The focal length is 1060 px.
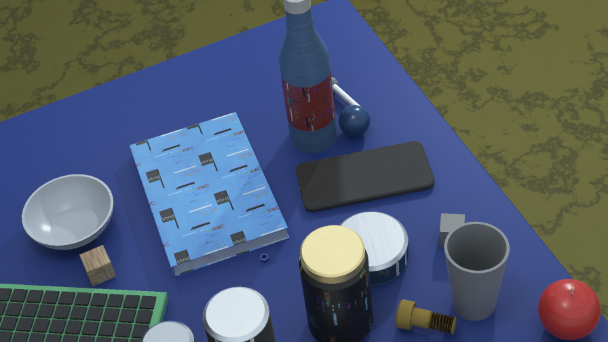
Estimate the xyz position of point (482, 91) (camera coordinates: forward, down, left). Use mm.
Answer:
(2403, -179, -403)

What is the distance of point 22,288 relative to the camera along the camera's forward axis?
1220 mm

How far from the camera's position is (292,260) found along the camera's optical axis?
122.9 cm

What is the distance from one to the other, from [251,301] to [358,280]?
0.109 meters

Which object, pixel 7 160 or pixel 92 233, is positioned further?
pixel 7 160

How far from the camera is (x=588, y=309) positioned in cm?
108.9

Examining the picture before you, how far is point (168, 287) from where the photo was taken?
4.000 ft

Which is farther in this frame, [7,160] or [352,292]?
[7,160]

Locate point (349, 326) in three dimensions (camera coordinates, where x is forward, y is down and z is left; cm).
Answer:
(110.9, 16.2, -4.7)

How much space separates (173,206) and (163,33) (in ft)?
4.690

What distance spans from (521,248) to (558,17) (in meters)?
1.457

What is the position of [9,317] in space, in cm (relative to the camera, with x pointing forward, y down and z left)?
(119.0, 16.5, 33.0)

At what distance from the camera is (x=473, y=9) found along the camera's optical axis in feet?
8.501

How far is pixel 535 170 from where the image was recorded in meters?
2.235

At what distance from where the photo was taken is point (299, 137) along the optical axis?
52.06 inches

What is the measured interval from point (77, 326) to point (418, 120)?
49.7cm

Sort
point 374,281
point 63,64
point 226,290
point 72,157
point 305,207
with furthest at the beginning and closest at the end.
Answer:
point 63,64 > point 72,157 > point 305,207 > point 374,281 > point 226,290

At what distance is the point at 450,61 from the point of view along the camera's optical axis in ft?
8.130

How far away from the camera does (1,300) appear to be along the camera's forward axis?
1209 mm

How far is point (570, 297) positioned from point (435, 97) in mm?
1346

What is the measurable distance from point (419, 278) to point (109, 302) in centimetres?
34.9

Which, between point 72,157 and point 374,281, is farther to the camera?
point 72,157

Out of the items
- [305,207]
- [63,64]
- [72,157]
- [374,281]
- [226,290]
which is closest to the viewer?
[226,290]
